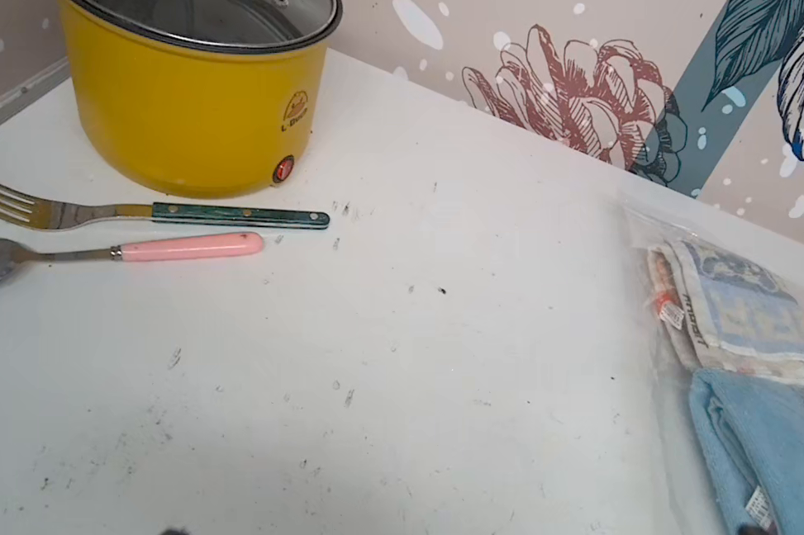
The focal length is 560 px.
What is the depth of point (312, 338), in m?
0.351
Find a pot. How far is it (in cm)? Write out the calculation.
Location: (200, 15)
Edge pixels: (71, 76), (342, 8)
Span in the image = √((342 - 71)² + (76 - 8)²) = 279 px
True span ≈ 17.1 cm
Depth = focal length · true span / span in the image = 560 · 17.1 / 279 = 34.3 cm
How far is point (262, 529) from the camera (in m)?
0.270
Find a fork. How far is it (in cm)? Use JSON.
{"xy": [29, 211], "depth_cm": 34.3}
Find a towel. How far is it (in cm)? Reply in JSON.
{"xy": [801, 472], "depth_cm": 35.9}
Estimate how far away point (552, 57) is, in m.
0.595
